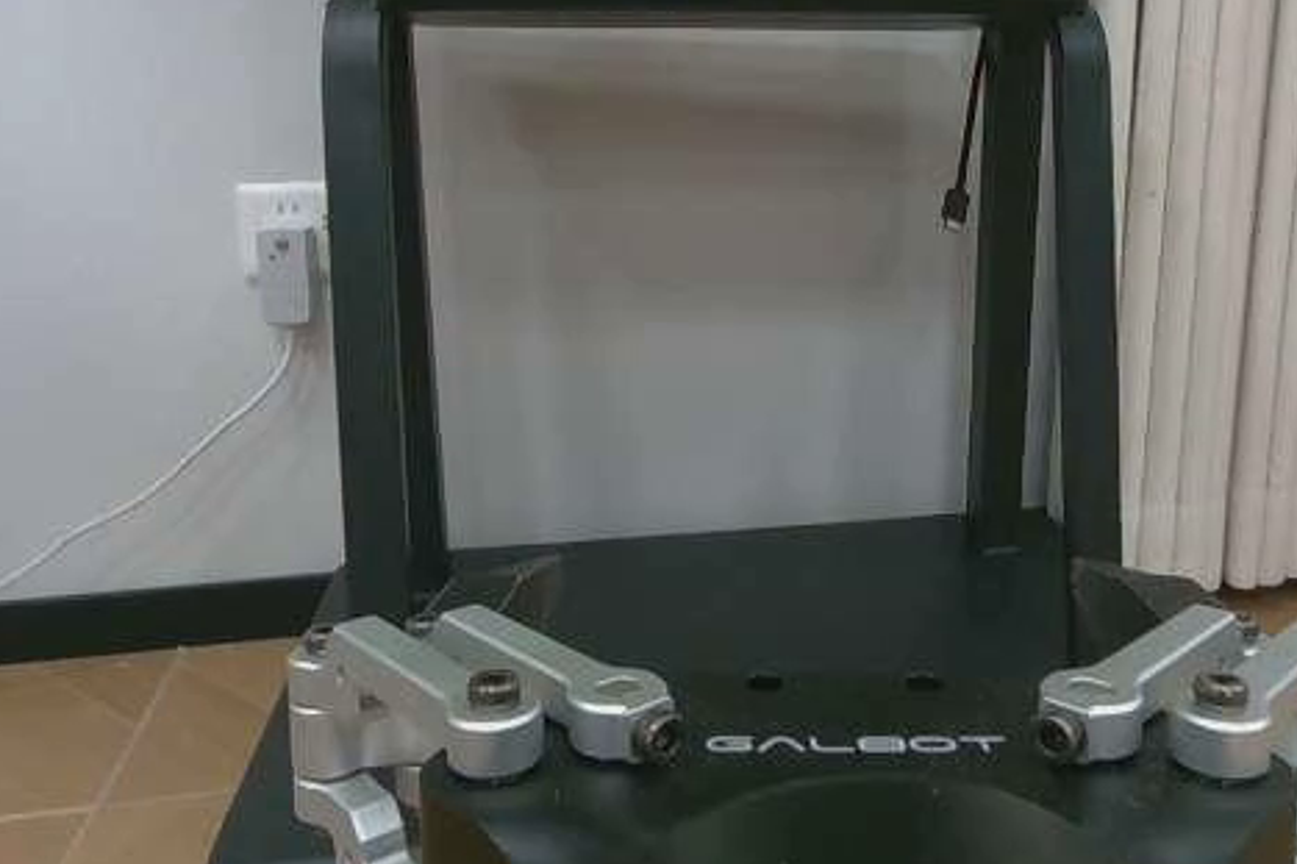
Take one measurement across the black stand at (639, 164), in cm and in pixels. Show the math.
True span ≈ 54.7 cm
Edges: (330, 164), (1110, 166)
Span in the image = sqrt((1110 - 330)^2 + (166 - 164)^2) = 780 px
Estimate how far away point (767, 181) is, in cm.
103.2
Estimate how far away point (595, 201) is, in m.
1.002
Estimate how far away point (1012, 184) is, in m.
0.928
